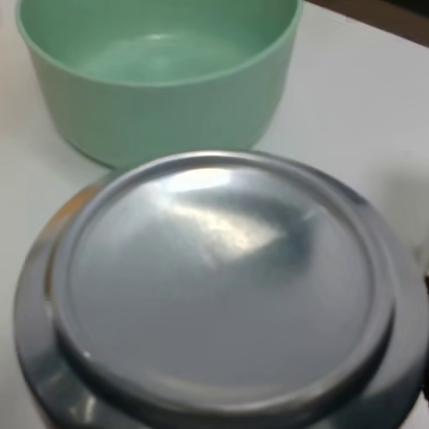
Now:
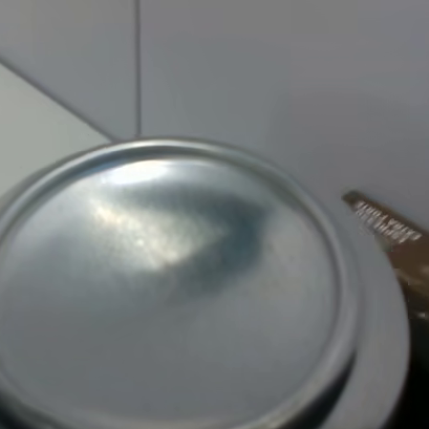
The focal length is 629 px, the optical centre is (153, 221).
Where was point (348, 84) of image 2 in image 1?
out of view
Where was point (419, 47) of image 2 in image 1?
out of view
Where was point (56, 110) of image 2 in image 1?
out of view
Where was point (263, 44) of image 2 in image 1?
out of view
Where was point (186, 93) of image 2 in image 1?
out of view
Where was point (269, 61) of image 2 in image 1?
out of view
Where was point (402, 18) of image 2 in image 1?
out of view
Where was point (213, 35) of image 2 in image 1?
out of view
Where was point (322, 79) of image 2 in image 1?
out of view
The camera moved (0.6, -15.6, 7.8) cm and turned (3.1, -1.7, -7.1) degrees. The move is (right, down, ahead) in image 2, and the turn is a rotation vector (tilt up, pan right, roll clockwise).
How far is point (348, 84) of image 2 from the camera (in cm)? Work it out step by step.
Match in image 1: out of view, so can't triangulate
Depth: about 21.5 cm
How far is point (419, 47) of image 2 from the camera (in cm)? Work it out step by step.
Match in image 1: out of view, so can't triangulate
Depth: about 18.7 cm
